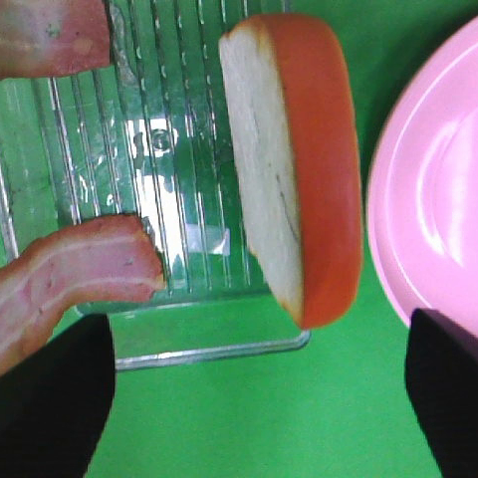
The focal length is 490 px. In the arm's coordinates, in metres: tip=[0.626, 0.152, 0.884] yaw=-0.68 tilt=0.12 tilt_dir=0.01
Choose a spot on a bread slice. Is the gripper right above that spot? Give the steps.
Bread slice: pixel (288, 95)
Spot straight below the gripper: (229, 194)
Gap right in the picture ≈ 0.008 m
Gap up in the picture ≈ 0.060 m
Picture right, in the arm's axes = (cos(yaw), sin(yaw)) = (cos(-0.68), sin(-0.68)) = (0.778, -0.629)
Picture up, in the arm's axes = (-sin(yaw), cos(yaw)) = (0.629, 0.778)
Move = gap right × picture right + gap up × picture up = 0.008 × (0.778, -0.629) + 0.060 × (0.629, 0.778) = (0.044, 0.042) m
Goal = tip + move = (0.626, 0.152) + (0.044, 0.042) = (0.670, 0.194) m
Length of the move = √(0.044² + 0.042²) = 0.061 m
Lined up (within 0.02 m)? 0.061 ≥ 0.02, so no
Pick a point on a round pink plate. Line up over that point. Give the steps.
Round pink plate: pixel (474, 194)
Spot straight below the gripper: (229, 194)
Gap right in the picture ≈ 0.134 m
Gap up in the picture ≈ 0.003 m
Picture right, in the arm's axes = (cos(yaw), sin(yaw)) = (cos(-0.68), sin(-0.68)) = (0.778, -0.629)
Picture up, in the arm's axes = (-sin(yaw), cos(yaw)) = (0.629, 0.778)
Move = gap right × picture right + gap up × picture up = 0.134 × (0.778, -0.629) + 0.003 × (0.629, 0.778) = (0.106, -0.082) m
Goal = tip + move = (0.626, 0.152) + (0.106, -0.082) = (0.732, 0.070) m
Length of the move = √(0.106² + (-0.082)²) = 0.134 m
Already lined up (within 0.02 m)? 0.134 ≥ 0.02, so no
